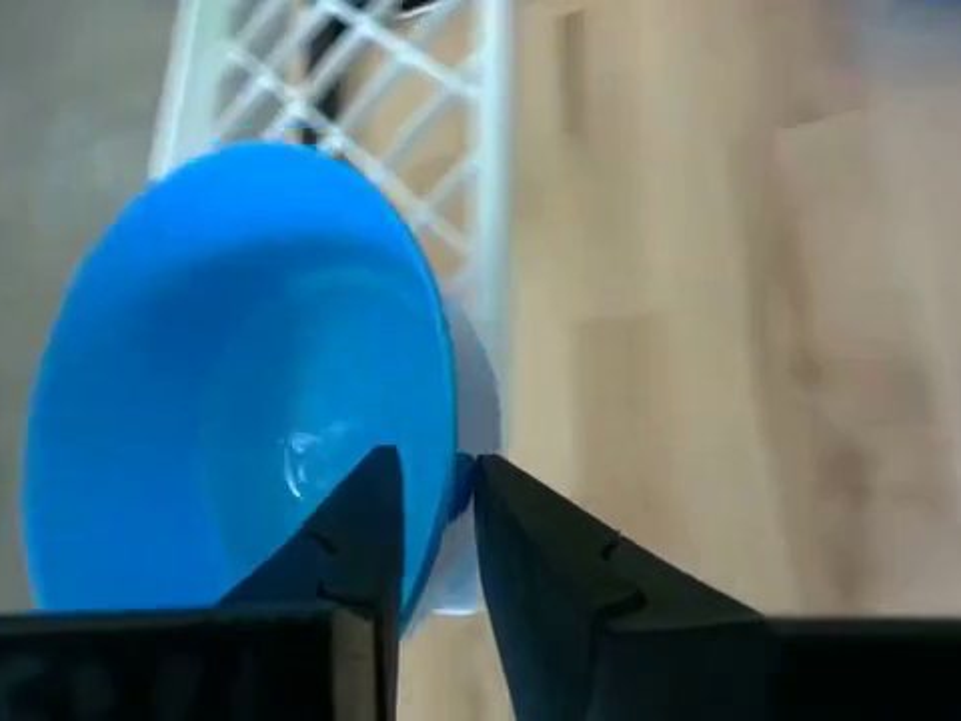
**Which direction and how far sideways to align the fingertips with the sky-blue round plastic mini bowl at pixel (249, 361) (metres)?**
left 0.046

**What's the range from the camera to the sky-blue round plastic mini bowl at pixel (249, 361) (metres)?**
0.171

